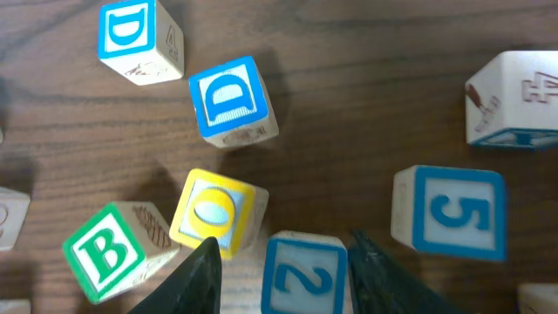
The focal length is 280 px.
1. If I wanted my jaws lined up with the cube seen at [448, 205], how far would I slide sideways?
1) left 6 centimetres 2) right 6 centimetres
2
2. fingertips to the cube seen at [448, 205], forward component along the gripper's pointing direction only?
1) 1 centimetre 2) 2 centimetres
1
